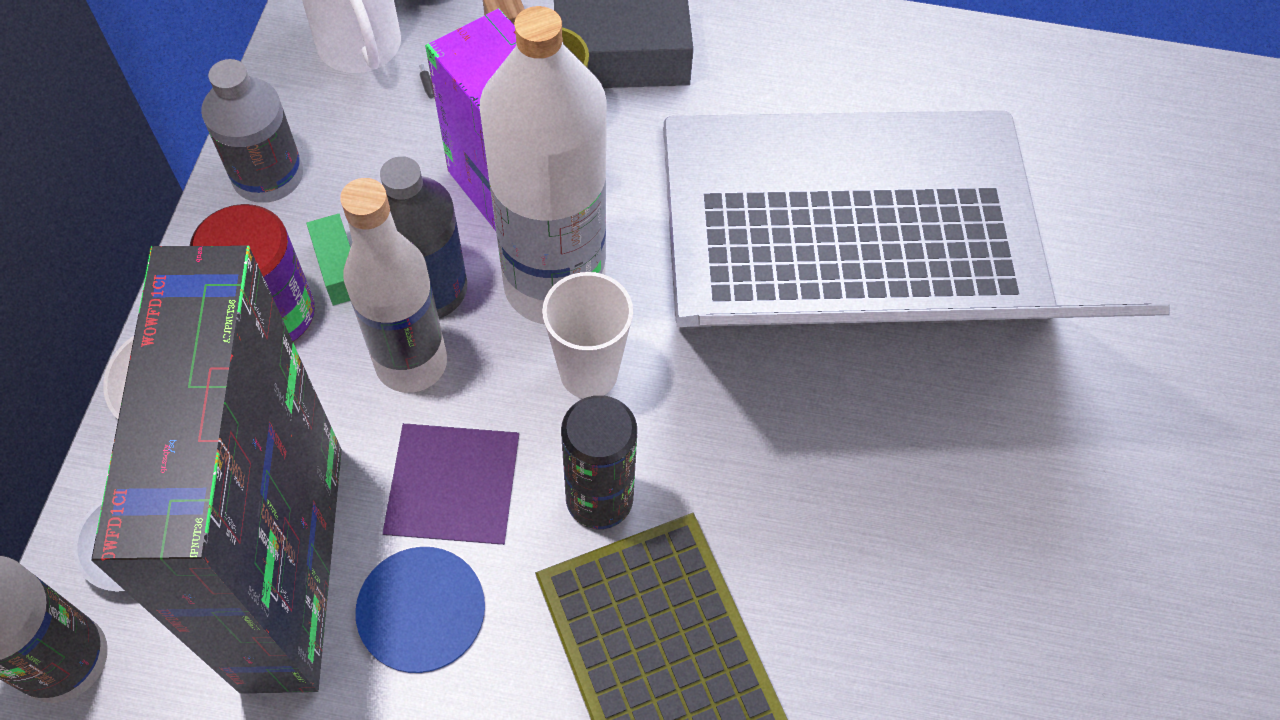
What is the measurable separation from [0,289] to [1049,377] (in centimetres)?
113.9

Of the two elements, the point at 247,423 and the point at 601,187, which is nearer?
the point at 247,423

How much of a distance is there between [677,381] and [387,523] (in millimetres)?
259

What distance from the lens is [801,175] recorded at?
3.628 feet

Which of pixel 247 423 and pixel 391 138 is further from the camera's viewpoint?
pixel 391 138

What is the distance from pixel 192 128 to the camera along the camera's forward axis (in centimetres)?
220.1

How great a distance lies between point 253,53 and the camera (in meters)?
1.17

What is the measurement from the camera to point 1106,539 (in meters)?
0.96

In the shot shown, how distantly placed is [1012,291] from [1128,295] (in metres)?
0.11

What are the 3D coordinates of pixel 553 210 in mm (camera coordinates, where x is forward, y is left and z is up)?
(893, 63, 108)

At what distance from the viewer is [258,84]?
3.328 feet

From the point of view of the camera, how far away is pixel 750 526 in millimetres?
960

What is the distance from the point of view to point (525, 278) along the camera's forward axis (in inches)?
38.69

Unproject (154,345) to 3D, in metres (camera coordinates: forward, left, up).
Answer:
(0.689, 0.271, 0.008)

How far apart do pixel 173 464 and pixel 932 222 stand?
0.69m

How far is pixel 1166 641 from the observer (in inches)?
36.45

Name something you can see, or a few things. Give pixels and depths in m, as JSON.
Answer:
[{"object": "tile", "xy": [452, 484], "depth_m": 0.967}]

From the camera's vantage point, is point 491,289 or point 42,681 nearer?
point 42,681
